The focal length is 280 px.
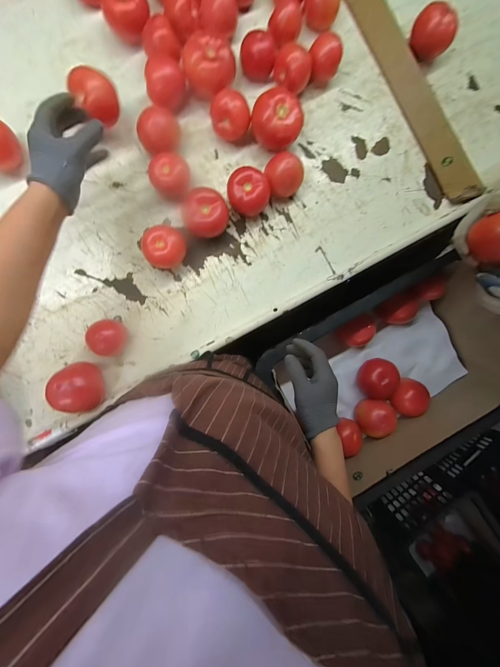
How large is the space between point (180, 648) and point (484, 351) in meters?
0.715

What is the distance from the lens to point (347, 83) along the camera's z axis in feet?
1.682

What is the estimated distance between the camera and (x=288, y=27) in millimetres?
459

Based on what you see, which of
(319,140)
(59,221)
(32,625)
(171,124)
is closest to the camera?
(32,625)

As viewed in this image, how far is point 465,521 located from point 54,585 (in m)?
1.514

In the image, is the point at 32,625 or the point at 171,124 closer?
the point at 32,625

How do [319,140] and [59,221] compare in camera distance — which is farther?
[319,140]

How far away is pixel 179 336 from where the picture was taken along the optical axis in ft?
1.665

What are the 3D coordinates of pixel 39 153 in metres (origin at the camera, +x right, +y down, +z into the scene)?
(-0.251, -0.214, 0.323)

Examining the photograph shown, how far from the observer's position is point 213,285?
1.662 ft

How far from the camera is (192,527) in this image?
14.3 centimetres

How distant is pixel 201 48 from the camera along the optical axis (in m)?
0.424

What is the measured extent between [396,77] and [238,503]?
75.0 cm

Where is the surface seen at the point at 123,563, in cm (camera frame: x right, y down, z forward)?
(-5.3, 9.5, 12.0)

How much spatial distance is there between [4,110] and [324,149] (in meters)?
0.565

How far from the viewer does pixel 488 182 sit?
21.51 inches

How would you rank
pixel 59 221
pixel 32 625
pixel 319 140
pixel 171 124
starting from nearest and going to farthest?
pixel 32 625, pixel 59 221, pixel 171 124, pixel 319 140

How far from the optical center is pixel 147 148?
18.09 inches

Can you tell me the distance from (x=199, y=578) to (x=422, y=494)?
1262 millimetres

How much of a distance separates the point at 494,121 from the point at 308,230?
0.462 meters

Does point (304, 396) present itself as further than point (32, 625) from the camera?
Yes

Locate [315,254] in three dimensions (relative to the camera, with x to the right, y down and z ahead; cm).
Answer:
(12.5, -15.2, 52.2)

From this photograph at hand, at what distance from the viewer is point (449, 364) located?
2.205ft
